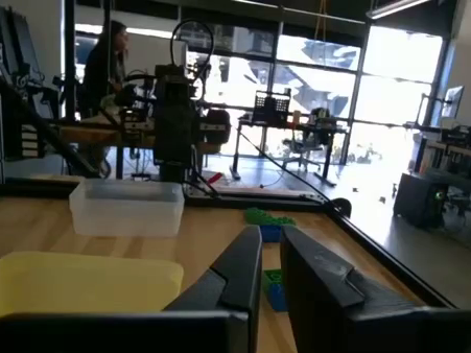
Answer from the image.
What is the remaining forward travel for the fingers to reach the yellow tray @ (37, 282)? Tell me briefly.
=> About 8.2 inches along the axis.
Operator question: is the yellow tray @ (37, 282) to the gripper's left in this view? Write 1 for yes and 0 for no.
=> 1
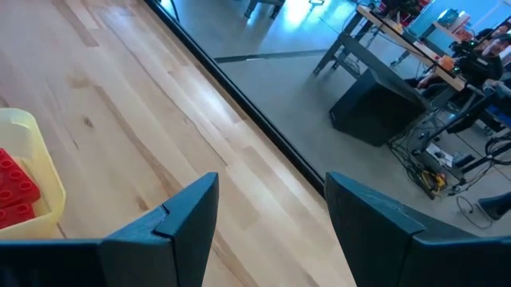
What is the remaining forward travel for the fingers to reach the red block @ (18, 187)? Tell me briefly.
=> About 5.0 inches along the axis.
Operator question: is the yellow tray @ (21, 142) to the gripper's left in this view? Write 1 for yes and 0 for no.
=> 1
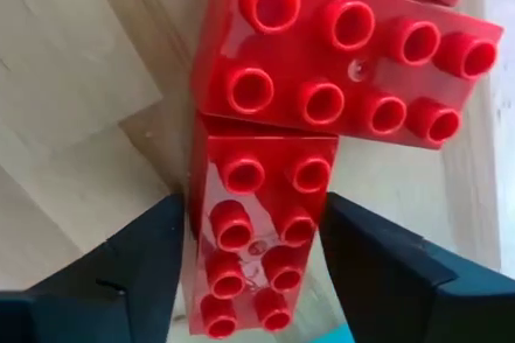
Operator question: is the red block @ (334, 57) to the gripper's left in this view? Write 1 for yes and 0 for no.
=> 0
